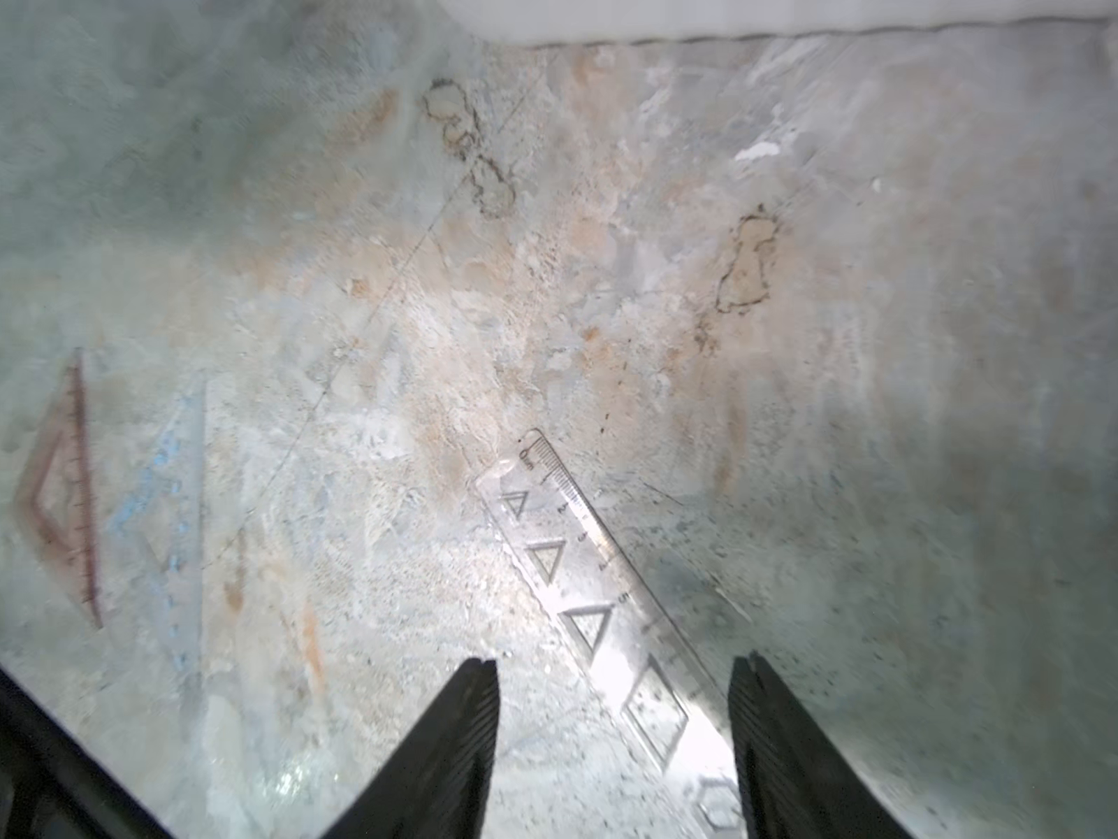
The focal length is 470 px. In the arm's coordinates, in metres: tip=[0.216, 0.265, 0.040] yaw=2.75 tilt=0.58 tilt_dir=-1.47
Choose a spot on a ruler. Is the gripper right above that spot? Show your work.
Ruler: pixel (642, 665)
Where the gripper would land: (650, 612)
Offset right in the image ~ -0.003 m
Offset up in the image ~ -0.014 m
Image right, in the arm's axes = (cos(yaw), sin(yaw)) = (cos(2.75), sin(2.75)) = (-0.924, 0.382)
Image up, in the arm's axes = (-sin(yaw), cos(yaw)) = (-0.382, -0.924)
Move = offset right * image right + offset up * image up = -0.003 * (-0.924, 0.382) + (-0.014) * (-0.382, -0.924) = (0.008, 0.012) m
Goal = tip + move = (0.216, 0.265) + (0.008, 0.012) = (0.224, 0.277) m
Length of the move = sqrt(0.008**2 + 0.012**2) = 0.014 m
Lined up (within 0.02 m)? 0.014 < 0.02, so yes
